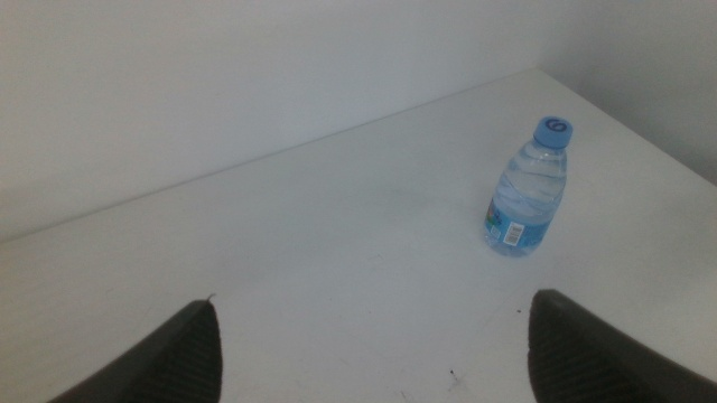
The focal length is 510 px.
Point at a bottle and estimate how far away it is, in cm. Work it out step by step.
Pixel: (531, 185)
Edges: (503, 172), (560, 200)
Apparent size = √((560 − 503)² + (200 − 172)²) = 64 px
Physical size ≈ 6.2 cm
Depth = focal length × physical size / apparent size = 510 × 6.2 / 64 = 49.4 cm
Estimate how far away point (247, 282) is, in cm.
52.5
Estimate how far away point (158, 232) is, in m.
0.568
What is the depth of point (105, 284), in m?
0.518
